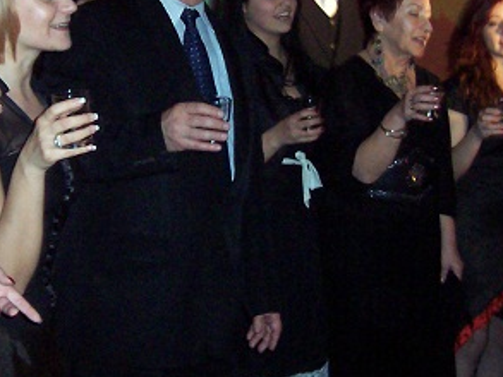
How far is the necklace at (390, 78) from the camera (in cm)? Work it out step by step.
Edge pixels: (371, 43), (409, 88)
Physical size ≈ 16.5 cm
Apparent size = √((409 - 371)² + (88 - 43)²) = 59 px
Focal length ≈ 1220 px
Distance from the camera = focal length · physical size / apparent size = 1220 · 16.5 / 59 = 341.2 cm
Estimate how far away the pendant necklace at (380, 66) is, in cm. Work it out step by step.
Edge pixels: (371, 43), (409, 88)
Physical size ≈ 16.5 cm
Apparent size = √((409 - 371)² + (88 - 43)²) = 59 px
Distance from the camera = focal length · physical size / apparent size = 1220 · 16.5 / 59 = 341.2 cm
